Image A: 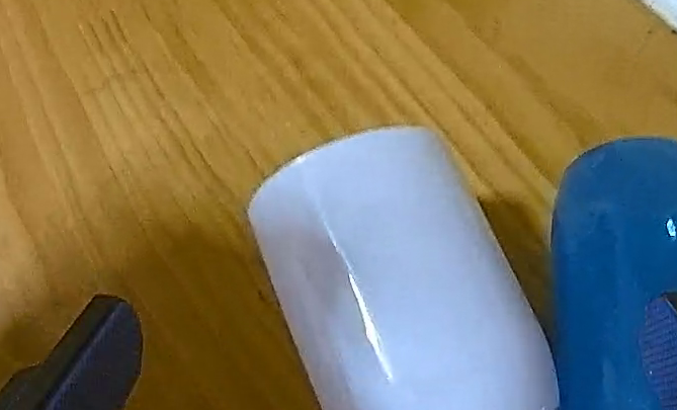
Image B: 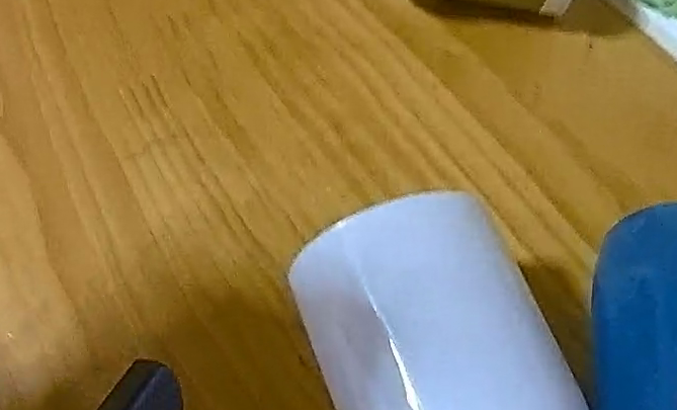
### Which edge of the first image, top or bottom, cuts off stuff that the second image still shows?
top

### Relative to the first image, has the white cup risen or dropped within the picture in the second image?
dropped

